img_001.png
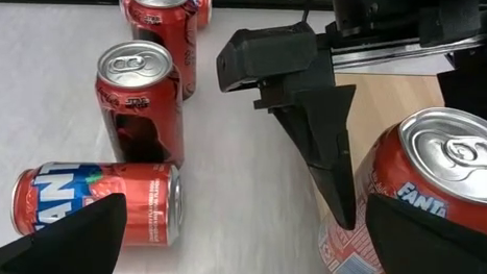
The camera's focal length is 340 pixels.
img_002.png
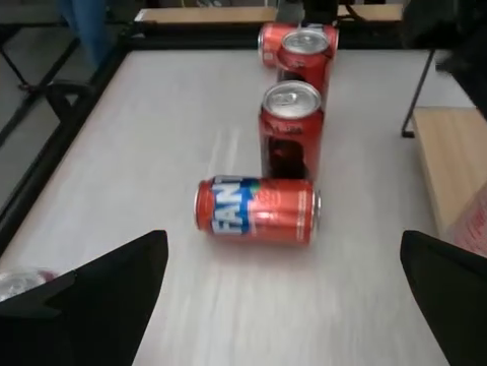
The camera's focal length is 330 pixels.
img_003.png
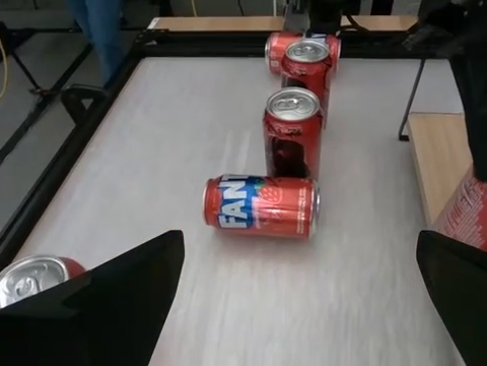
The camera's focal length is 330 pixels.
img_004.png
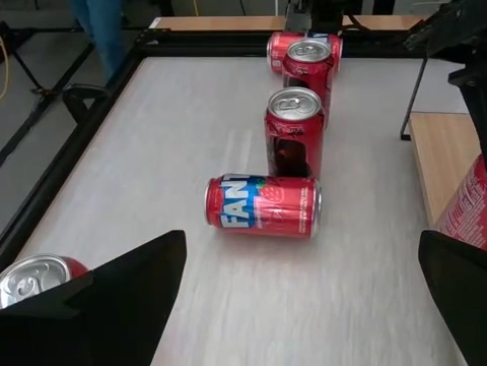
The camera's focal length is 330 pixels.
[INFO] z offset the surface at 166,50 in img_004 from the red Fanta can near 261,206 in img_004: 32.1 cm
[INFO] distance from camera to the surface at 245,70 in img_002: 55.7 cm
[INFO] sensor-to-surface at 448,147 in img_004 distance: 37.5 cm
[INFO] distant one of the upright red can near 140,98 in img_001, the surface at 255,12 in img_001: The surface at 255,12 in img_001
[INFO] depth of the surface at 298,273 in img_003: 34.7 cm
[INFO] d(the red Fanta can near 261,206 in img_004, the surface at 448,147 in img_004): 23.9 cm
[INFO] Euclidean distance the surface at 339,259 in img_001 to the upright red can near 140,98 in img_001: 17.4 cm
